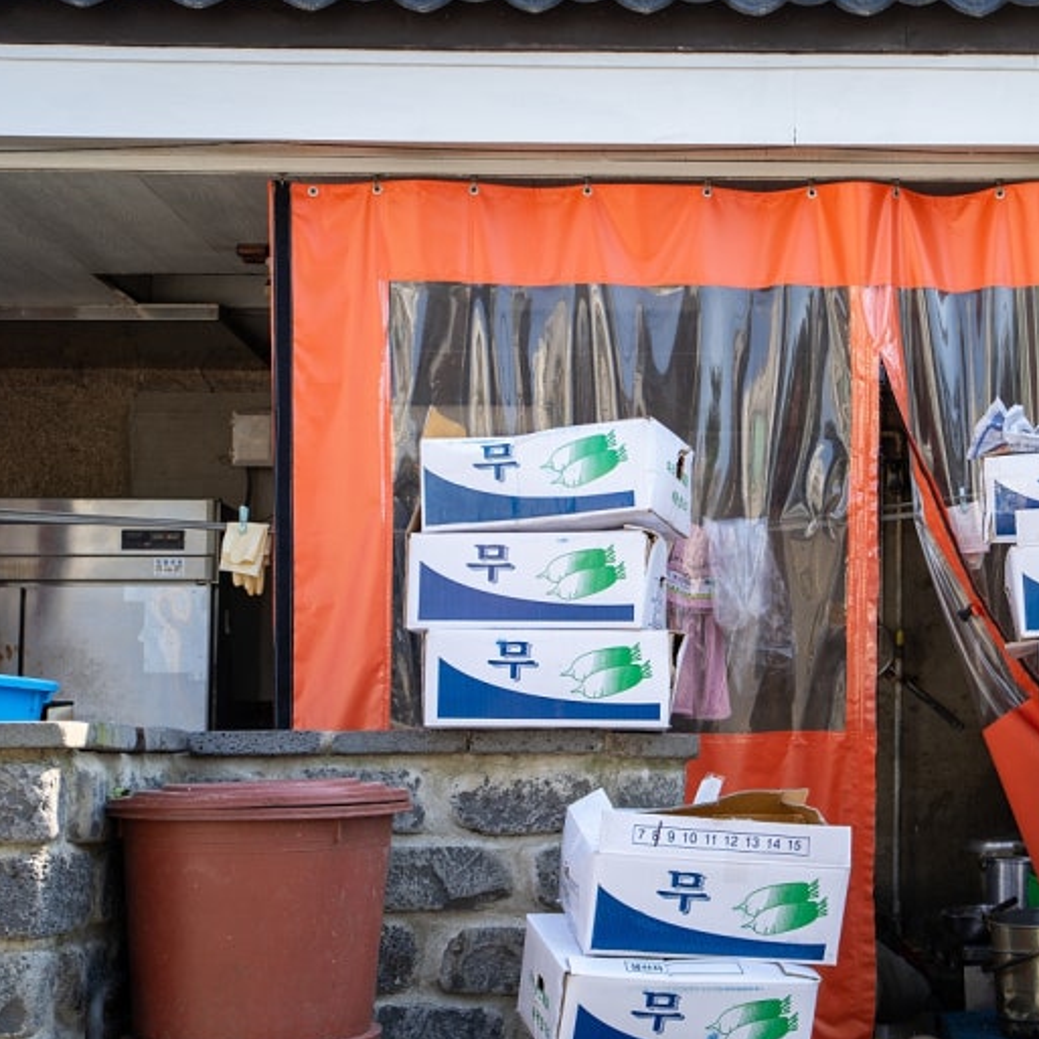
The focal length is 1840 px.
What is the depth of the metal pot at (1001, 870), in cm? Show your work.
Edges: (995, 839), (995, 908)
True size ≈ 27.3 cm
Apparent size = 908 - 839 = 69 px
Distance from the camera = focal length * true size / apparent size = 1840 * 27.3 / 69 = 728.0 cm
